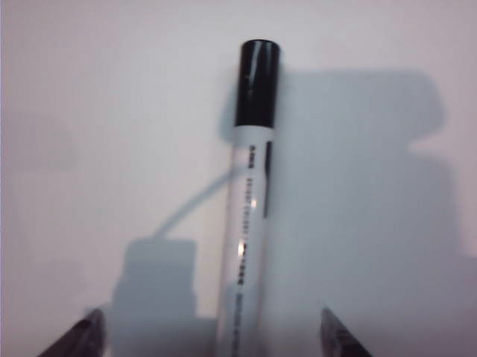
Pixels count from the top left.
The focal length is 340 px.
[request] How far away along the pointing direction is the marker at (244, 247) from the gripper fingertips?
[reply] approximately 2.7 centimetres
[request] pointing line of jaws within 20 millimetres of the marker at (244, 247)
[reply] yes
